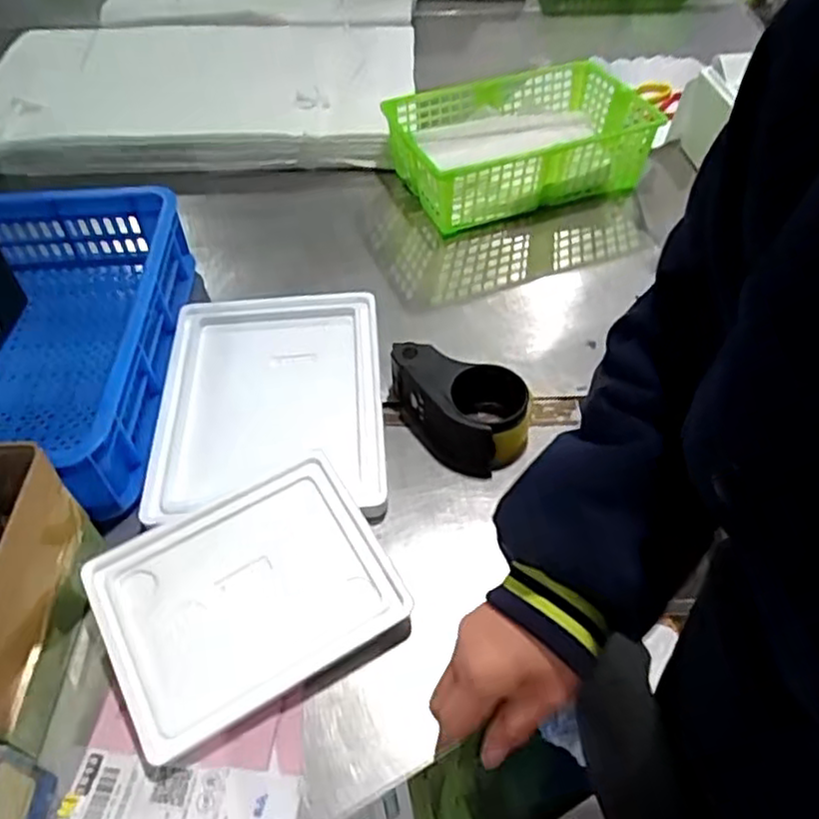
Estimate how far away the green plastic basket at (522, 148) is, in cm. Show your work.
Edges: (397, 174), (665, 116)
Real span ≈ 39.5 cm
Apparent span = √((665 - 397)² + (174 - 116)²) = 274 px
Focal length ≈ 690 px
Depth = focal length · real span / apparent span = 690 · 39.5 / 274 = 99.5 cm
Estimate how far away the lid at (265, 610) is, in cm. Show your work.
Edges: (114, 675), (373, 532)
Real span ≈ 25.0 cm
Apparent span = √((373 - 114)² + (675 - 532)²) = 296 px
Depth = focal length · real span / apparent span = 690 · 25.0 / 296 = 58.3 cm
